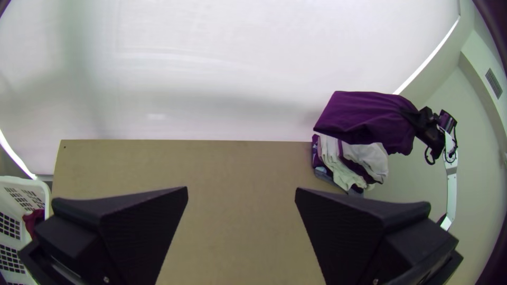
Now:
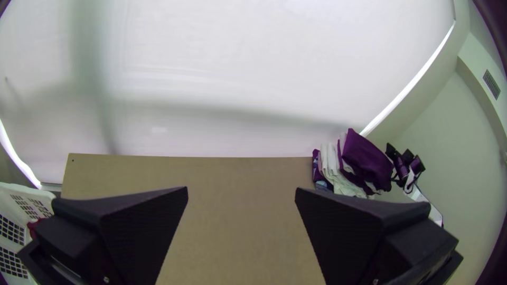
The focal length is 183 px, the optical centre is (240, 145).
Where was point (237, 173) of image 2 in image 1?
[234, 159]
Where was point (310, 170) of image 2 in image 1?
[309, 155]
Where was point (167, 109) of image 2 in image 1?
[161, 92]
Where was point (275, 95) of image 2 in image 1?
[274, 77]
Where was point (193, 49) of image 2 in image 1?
[188, 29]
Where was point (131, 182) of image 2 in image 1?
[124, 169]
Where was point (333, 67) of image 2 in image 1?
[335, 51]
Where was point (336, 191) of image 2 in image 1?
[335, 179]
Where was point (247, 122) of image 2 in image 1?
[245, 106]
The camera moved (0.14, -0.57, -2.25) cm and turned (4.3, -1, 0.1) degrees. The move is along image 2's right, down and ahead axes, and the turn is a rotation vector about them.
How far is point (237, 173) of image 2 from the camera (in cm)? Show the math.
Match in image 1: (234, 159)
Lens distortion: small
With the camera's turn undone = (234, 159) rotated by (-4.3, 1, -0.1) degrees = (237, 173)
Shift in x = 237 - 237 = 0 px, too small to triangulate
Depth: about 58.2 cm
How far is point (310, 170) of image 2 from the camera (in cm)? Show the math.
Match in image 1: (309, 155)
Lens distortion: small
With the camera's turn undone = (309, 155) rotated by (-4.3, 1, -0.1) degrees = (313, 169)
Shift in x = 313 - 310 = 3 px, too small to triangulate
Depth: about 72.8 cm
